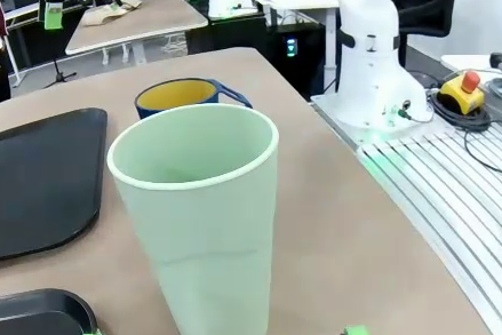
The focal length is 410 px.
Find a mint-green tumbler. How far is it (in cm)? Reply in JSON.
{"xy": [193, 168], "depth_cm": 25.4}
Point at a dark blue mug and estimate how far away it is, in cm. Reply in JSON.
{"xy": [181, 93], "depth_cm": 40.2}
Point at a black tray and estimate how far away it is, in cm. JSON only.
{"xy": [21, 196], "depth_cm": 48.3}
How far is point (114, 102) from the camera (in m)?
0.686
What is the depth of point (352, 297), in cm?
31.6
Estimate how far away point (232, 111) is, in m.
0.229
